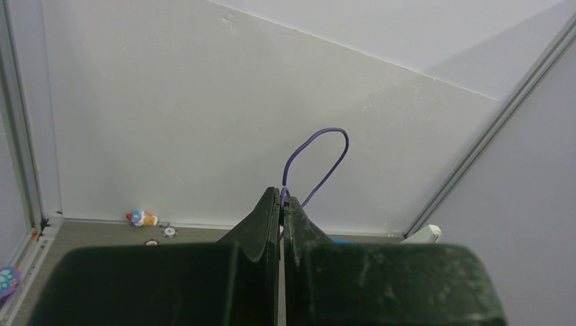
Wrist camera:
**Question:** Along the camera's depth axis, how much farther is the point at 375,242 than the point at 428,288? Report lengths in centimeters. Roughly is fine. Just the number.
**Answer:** 103

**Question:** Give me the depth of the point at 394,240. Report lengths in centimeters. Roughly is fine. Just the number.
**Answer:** 111

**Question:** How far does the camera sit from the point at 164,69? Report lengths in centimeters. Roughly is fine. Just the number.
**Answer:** 60

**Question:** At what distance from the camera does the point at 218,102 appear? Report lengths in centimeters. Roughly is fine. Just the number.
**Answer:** 67

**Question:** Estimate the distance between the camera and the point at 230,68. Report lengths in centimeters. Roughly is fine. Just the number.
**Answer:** 63

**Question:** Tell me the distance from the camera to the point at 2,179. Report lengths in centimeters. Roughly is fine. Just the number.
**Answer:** 57

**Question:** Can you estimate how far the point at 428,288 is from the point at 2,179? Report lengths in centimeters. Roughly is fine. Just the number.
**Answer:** 79

